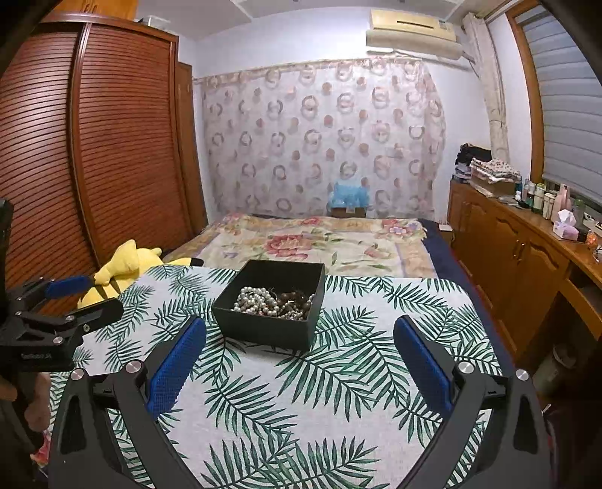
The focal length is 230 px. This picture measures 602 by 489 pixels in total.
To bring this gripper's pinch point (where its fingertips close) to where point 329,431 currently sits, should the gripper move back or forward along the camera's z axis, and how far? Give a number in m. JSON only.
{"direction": "forward", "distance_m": 0.050}

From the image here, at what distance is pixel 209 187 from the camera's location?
231.7 centimetres

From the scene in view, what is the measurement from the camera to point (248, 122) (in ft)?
6.322

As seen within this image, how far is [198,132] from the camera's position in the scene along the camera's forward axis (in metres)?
2.030

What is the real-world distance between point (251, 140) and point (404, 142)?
1412 mm

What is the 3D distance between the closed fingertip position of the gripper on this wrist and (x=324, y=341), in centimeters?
18.3

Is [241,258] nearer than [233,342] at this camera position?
No

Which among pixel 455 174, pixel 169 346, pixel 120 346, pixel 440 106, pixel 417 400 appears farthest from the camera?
pixel 455 174

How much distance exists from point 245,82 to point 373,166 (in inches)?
57.85

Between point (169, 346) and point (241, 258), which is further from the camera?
point (241, 258)

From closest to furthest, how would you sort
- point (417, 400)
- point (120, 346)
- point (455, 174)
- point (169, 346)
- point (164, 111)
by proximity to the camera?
point (169, 346) < point (417, 400) < point (120, 346) < point (164, 111) < point (455, 174)

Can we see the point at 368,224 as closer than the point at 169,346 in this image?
No

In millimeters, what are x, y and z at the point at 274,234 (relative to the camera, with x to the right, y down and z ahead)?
(-152, -117, 1389)

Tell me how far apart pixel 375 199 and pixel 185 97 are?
7.042ft

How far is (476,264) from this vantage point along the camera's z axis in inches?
52.99

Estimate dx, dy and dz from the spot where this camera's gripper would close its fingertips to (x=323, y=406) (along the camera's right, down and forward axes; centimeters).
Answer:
(2.4, 12.5, 7.7)

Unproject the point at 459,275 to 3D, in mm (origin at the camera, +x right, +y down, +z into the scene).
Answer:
(705, 98, 846)

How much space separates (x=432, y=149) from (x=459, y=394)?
2208 mm

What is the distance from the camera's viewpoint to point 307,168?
80.44 inches

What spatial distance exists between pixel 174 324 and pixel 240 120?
7.072 ft

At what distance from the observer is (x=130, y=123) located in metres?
0.798

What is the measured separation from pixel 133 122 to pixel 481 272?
2.342 m

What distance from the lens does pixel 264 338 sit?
28.2cm

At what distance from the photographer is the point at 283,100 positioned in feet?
5.858

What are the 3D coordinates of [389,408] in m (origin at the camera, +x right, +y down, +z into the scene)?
(0.095, 0.164, 0.191)

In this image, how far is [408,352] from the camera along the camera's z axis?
0.296 ft

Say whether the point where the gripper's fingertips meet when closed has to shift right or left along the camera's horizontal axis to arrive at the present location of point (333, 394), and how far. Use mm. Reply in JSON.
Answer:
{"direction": "right", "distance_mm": 36}
